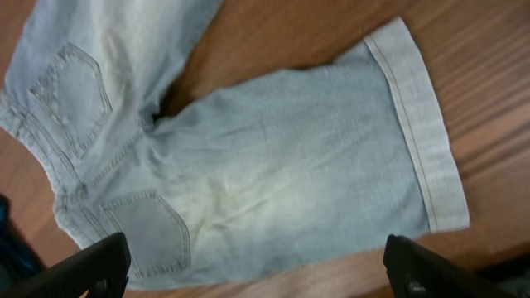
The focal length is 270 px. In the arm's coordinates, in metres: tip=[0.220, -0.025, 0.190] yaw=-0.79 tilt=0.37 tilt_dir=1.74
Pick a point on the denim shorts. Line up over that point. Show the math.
Denim shorts: pixel (263, 185)
Spot straight below the gripper: (321, 142)
Gap right in the picture ≈ -0.063 m
Gap up in the picture ≈ -0.055 m
Picture right, in the arm's axes = (cos(yaw), sin(yaw)) = (cos(-0.79), sin(-0.79)) = (0.704, -0.710)
Picture up, in the arm's axes = (-sin(yaw), cos(yaw)) = (0.710, 0.704)
Move = gap right * picture right + gap up * picture up = -0.063 * (0.704, -0.710) + (-0.055) * (0.710, 0.704) = (-0.083, 0.006) m
Goal = tip + move = (0.220, -0.025) + (-0.083, 0.006) = (0.137, -0.019) m
Distance to move = sqrt((-0.083)^2 + 0.006^2) = 0.083 m
Already lined up (within 0.02 m)? 0.083 >= 0.02, so no
